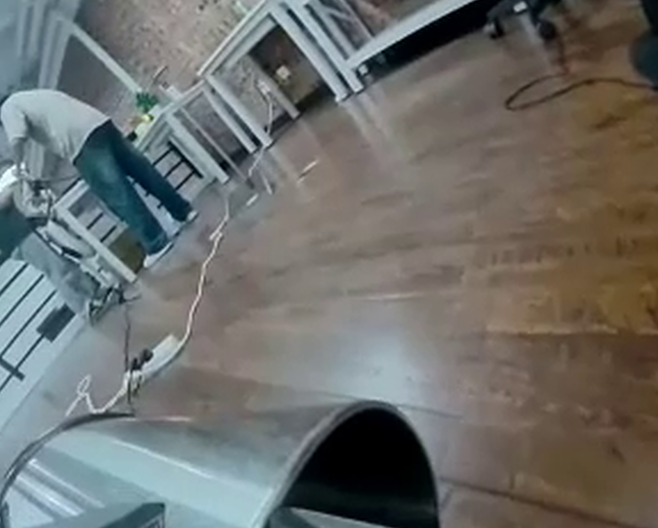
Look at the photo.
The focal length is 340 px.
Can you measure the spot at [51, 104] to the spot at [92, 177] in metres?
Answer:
approximately 0.57 m
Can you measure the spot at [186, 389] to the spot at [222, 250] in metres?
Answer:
approximately 0.69 m
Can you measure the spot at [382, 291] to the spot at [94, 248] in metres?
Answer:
approximately 2.14 m
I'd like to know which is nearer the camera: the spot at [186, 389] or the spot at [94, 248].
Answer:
the spot at [186, 389]
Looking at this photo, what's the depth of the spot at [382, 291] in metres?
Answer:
approximately 0.55 m
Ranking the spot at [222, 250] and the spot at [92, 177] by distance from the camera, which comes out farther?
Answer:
the spot at [92, 177]
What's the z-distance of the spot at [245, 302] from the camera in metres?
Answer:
approximately 0.80 m
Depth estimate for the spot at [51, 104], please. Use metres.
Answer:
approximately 1.70 m
